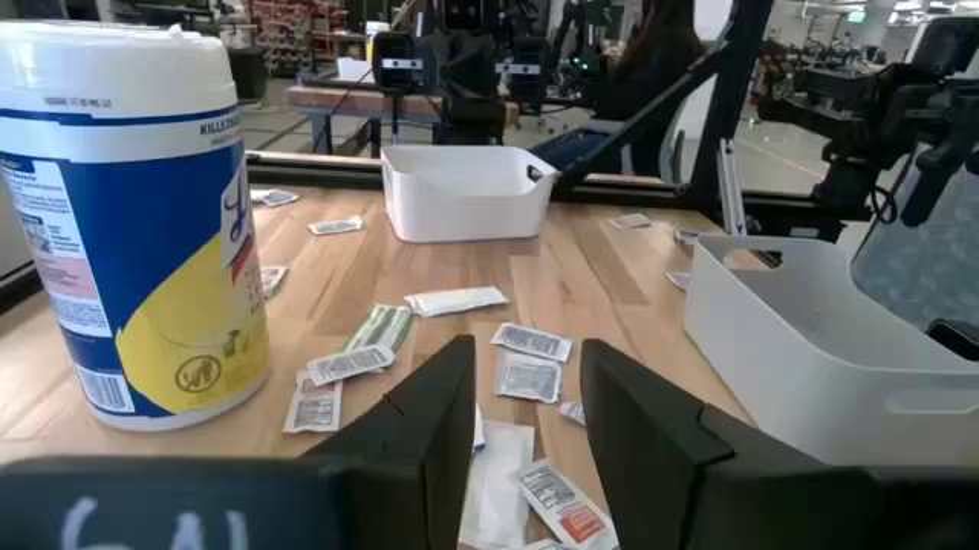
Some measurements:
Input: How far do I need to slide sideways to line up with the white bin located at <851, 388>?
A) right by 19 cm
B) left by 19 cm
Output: A
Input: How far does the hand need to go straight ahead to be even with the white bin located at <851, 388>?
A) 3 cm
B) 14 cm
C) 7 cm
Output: B
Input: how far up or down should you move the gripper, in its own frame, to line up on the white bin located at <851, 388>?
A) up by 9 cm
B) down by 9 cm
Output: B
